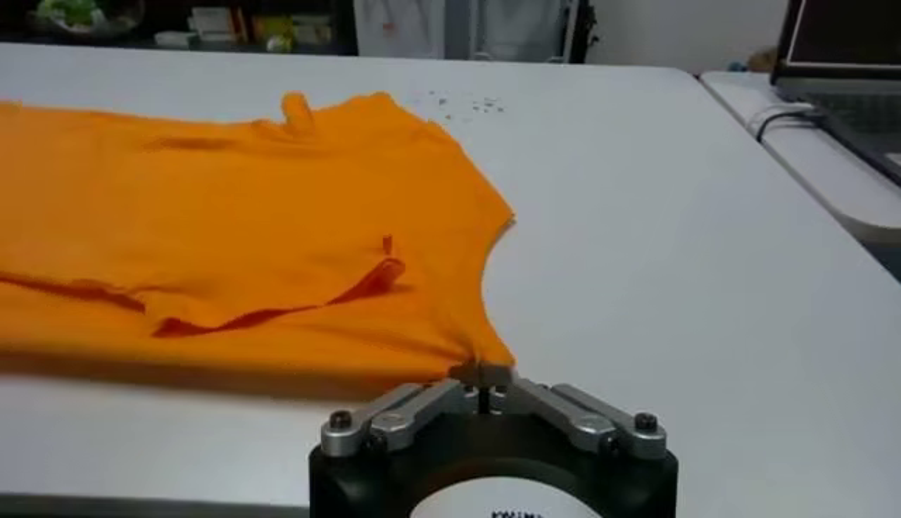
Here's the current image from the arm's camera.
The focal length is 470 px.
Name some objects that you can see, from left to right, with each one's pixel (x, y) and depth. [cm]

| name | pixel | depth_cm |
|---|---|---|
| small white box | [165, 38] | 169.6 |
| black cable | [813, 116] | 50.4 |
| black laptop | [842, 58] | 56.7 |

